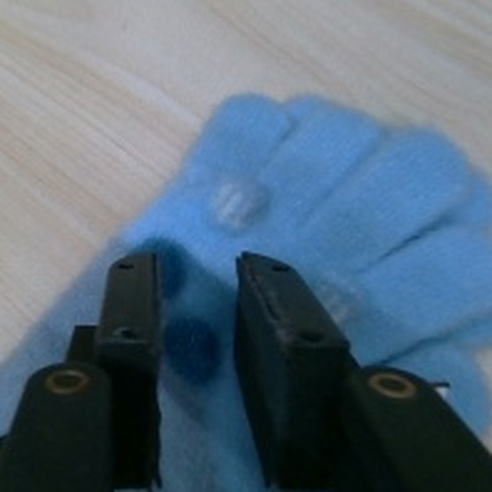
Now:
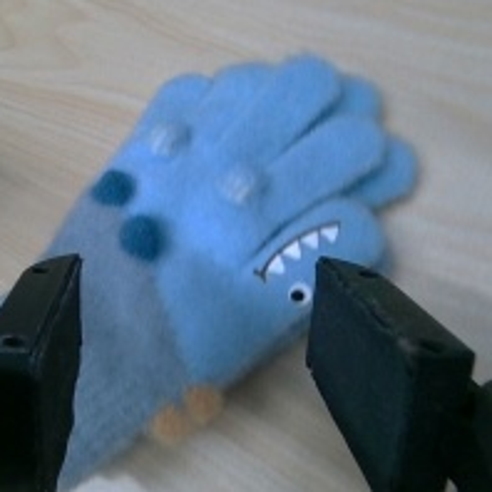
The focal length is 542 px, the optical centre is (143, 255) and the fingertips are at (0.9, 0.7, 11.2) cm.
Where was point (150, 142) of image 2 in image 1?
[217, 205]
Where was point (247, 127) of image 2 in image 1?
[345, 215]
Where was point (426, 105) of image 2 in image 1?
out of view
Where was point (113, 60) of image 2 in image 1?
[144, 32]
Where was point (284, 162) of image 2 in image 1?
[385, 274]
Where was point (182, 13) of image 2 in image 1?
out of view
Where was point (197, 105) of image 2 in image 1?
[274, 154]
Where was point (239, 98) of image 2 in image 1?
[335, 164]
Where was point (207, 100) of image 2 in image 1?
[290, 151]
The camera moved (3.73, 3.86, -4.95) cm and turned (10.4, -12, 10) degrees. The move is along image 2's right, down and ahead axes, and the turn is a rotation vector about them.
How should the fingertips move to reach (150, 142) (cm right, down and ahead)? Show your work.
Match in image 1: (217, 205)
Lens distortion: small
With the camera's turn undone = (217, 205) rotated by (-10.4, 12, -10) degrees = (335, 280)
Disparity in x = 335 - 150 = 185 px
Pixels from centre = 335 - 143 = 192 px
Depth = (focal length × move right - pixels from centre × move ahead) / disparity = (542 × 3.73 - 192 × (-4.95)) / 185 = (2021.66 - (-950.4)) / 185 = 2972.06 / 185 = 16.1 cm
Right of the camera = (x - centre x) × depth / focal length = (150 - 143) × 16.1 / 542 = 0.2 cm
Down from the camera = (y - centre y) × depth / focal length = (142 - 255) × 16.1 / 542 = -3.4 cm
From the fingertips = (right, down, depth) - fingertips = (0.2, -3.4, 16.1) - (0.9, 0.7, 11.2) = (-0.7, -4.1, 4.9) cm
Would closing now pinch that exact spot? no
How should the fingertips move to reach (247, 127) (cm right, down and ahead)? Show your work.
Match in image 1: (345, 215)
Lens distortion: small
With the camera's turn undone = (345, 215) rotated by (-10.4, 12, -10) degrees = (484, 266)
Disparity in x = 484 - 247 = 237 px
Pixels from centre = 484 - 143 = 341 px
Depth = (focal length × move right - pixels from centre × move ahead) / disparity = (542 × 3.73 - 341 × (-4.95)) / 237 = (2021.66 - (-1687.95)) / 237 = 3709.61 / 237 = 15.7 cm
Right of the camera = (x - centre x) × depth / focal length = (247 - 143) × 15.7 / 542 = 3.0 cm
Down from the camera = (y - centre y) × depth / focal length = (127 - 255) × 15.7 / 542 = -3.7 cm
From the fingertips = (right, down, depth) - fingertips = (3.0, -3.7, 15.7) - (0.9, 0.7, 11.2) = (2.1, -4.4, 4.5) cm
Would closing now pinch that exact spot? no
